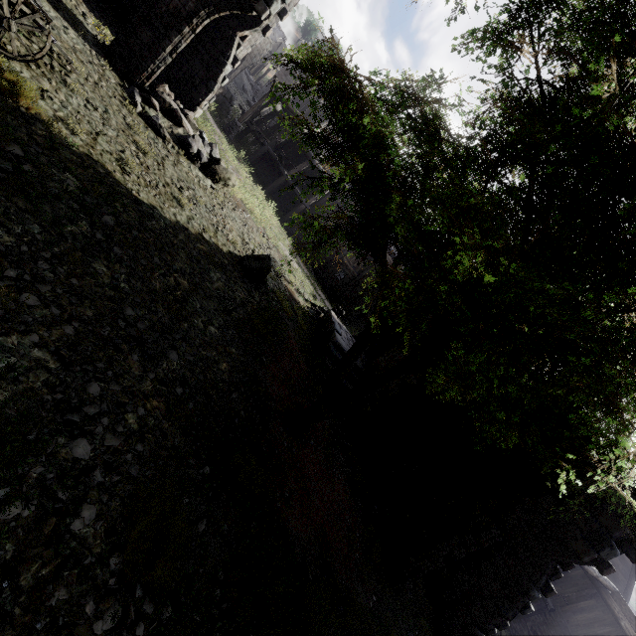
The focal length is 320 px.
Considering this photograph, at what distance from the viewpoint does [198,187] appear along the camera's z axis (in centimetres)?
1120

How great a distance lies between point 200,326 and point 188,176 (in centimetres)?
660

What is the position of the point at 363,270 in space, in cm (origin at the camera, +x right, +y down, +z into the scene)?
(388, -405, 2728)

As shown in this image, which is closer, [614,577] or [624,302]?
[624,302]

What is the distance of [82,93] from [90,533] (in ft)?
30.8

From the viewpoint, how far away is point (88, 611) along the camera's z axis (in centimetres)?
300

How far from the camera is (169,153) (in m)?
10.5

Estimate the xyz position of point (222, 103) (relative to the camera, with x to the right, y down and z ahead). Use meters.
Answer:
(-6.94, -15.49, 23.00)

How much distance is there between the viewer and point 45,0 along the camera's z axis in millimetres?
8359

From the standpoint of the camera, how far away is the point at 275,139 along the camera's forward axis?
22234 millimetres

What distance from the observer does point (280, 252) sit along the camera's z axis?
17594mm

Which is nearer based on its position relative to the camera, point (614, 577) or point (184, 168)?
point (184, 168)

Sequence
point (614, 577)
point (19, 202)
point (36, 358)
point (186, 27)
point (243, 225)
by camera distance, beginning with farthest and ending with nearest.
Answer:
point (614, 577), point (243, 225), point (186, 27), point (19, 202), point (36, 358)

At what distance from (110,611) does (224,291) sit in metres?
6.83

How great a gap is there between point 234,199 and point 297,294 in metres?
5.31

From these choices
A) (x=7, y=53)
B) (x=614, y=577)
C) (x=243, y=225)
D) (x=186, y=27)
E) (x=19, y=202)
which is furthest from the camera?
(x=614, y=577)

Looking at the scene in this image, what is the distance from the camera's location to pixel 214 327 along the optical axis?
7.52 m

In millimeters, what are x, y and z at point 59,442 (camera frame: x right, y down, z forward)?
(-2903, 1399, 3566)

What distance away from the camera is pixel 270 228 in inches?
721

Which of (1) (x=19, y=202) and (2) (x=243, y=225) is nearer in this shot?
(1) (x=19, y=202)

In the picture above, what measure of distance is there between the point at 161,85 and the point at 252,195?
7.09 metres

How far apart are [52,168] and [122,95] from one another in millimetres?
5690

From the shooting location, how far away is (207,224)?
10.3m
